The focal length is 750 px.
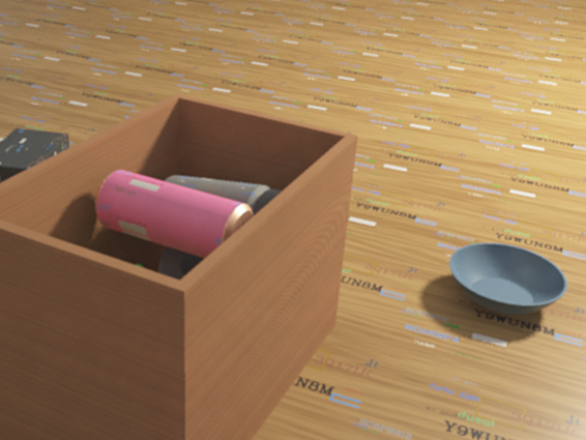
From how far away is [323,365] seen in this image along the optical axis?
0.747 metres

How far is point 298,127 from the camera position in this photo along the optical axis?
715 millimetres

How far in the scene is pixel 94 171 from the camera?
662 mm

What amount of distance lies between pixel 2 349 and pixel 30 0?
162.2 cm

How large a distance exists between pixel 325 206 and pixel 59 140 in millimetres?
324

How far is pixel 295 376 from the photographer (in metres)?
0.723

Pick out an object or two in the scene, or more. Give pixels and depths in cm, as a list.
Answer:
- can [168, 212]: 61.7 cm
- bowl [507, 277]: 90.6 cm

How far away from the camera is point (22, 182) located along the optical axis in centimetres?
58.0

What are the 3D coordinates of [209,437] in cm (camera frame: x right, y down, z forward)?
(-6.3, 16.4, 56.1)

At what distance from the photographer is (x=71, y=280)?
1.646 feet

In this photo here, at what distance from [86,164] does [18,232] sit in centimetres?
15.2

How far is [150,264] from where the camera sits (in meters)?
0.794

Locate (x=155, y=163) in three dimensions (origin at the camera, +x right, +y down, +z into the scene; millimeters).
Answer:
(-138, -57, 752)

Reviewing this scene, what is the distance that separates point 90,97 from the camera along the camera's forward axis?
1.365 metres

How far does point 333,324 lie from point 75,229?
0.296 meters
